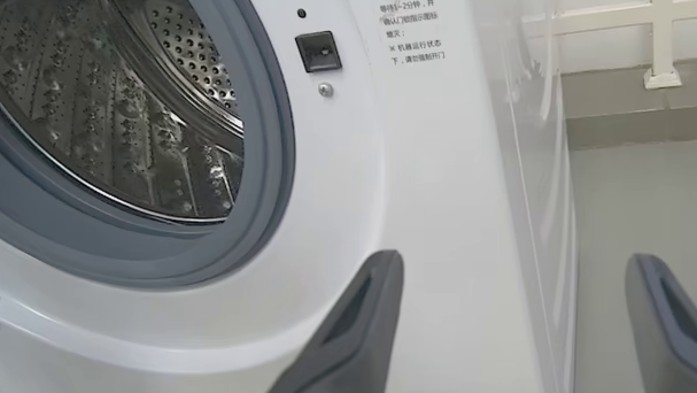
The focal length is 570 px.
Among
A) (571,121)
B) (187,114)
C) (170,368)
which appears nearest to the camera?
(170,368)

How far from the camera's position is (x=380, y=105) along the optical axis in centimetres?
31.4

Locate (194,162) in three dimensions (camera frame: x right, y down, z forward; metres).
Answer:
(-0.186, -0.043, 0.774)

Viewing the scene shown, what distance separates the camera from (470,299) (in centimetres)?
37.1

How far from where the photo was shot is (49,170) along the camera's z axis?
57.4 cm

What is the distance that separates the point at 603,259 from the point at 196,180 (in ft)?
1.822

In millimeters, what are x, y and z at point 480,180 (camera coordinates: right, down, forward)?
(76, -8, 319)

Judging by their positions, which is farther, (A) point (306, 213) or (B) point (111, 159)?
(B) point (111, 159)

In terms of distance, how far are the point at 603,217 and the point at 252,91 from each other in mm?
669

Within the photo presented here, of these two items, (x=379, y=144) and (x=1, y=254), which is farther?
(x=1, y=254)

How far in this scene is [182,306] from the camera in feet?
1.651

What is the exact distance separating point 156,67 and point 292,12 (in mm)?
529

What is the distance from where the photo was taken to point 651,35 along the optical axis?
942 millimetres

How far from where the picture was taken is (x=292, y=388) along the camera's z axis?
0.073 meters

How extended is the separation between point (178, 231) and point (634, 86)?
0.881 meters

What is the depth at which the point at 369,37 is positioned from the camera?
29.4 cm

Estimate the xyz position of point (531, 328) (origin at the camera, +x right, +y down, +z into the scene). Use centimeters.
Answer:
(12.4, 9.2, 37.0)

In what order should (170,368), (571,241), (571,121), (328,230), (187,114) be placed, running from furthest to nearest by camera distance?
(571,121)
(187,114)
(571,241)
(170,368)
(328,230)

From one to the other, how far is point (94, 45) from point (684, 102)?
0.915 m

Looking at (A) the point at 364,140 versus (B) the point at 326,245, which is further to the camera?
(B) the point at 326,245

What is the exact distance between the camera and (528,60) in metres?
0.410

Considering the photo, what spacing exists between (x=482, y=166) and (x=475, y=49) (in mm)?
69

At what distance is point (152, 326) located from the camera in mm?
530
